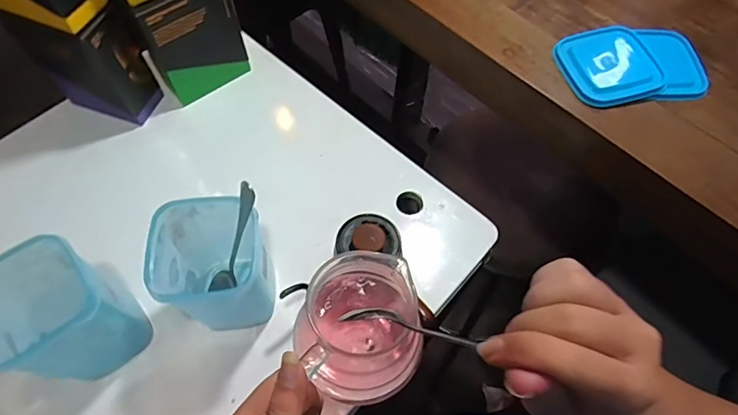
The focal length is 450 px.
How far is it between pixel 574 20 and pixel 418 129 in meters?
1.195

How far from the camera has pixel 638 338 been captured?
8.45 inches

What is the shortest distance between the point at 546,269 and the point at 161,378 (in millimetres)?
453

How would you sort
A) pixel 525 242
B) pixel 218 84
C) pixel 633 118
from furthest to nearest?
pixel 525 242
pixel 218 84
pixel 633 118

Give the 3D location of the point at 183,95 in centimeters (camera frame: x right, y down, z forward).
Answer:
(-27.1, -16.3, 65.6)

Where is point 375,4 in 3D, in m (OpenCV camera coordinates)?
(0.009, -0.269, 0.594)

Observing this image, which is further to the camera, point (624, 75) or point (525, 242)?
point (525, 242)

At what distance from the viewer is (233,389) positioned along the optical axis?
51.5 centimetres

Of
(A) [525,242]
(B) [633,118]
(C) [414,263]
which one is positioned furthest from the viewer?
(A) [525,242]

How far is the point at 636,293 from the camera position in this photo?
26.44 inches

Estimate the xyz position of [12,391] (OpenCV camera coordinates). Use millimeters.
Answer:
(-373, 192, 473)

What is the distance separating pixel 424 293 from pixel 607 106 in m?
0.296

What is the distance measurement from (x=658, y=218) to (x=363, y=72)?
4.622ft

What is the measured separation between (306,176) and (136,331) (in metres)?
0.287

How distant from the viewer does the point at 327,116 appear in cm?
63.9

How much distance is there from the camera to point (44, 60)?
1.888ft

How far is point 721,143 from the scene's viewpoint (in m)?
0.443

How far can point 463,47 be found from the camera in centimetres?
51.8

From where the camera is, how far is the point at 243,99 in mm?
643

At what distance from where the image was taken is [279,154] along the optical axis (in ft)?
2.101

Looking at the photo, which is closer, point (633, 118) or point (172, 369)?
point (633, 118)

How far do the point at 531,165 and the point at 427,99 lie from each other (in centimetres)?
82.8
